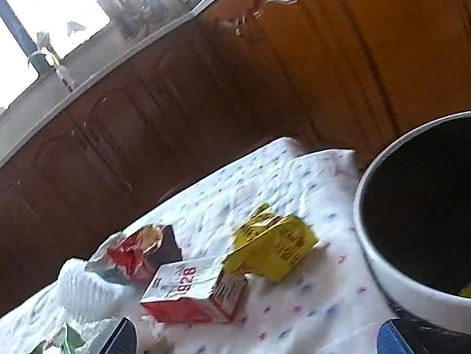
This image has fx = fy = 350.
How far should the jaws open to grab the yellow wrapper? Round it. 0.06 m
Distance of the white-rimmed black bin from the lens? Round it. 0.28 m
